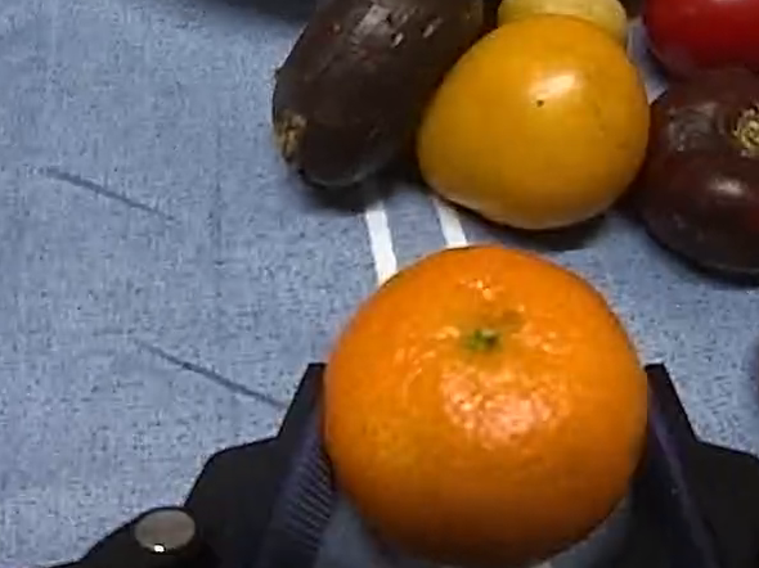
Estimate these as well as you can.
Operator: To slide the dark passion fruit at (740,174) toward the centre of the photo, which side of it should I push, left or right?
Robot: Right
Operator: Suppose the image is a map with north at the top. Is the dark passion fruit at (740,174) north of the mandarin at (485,408)?
Robot: Yes
Operator: If this photo were flipped upside down, would the mandarin at (485,408) appear above the dark passion fruit at (740,174)?
Robot: Yes
Operator: For someone opposite the camera, to bring the mandarin at (485,408) closer to the dark passion fruit at (740,174), should I say move it to your left or right?
Robot: Left
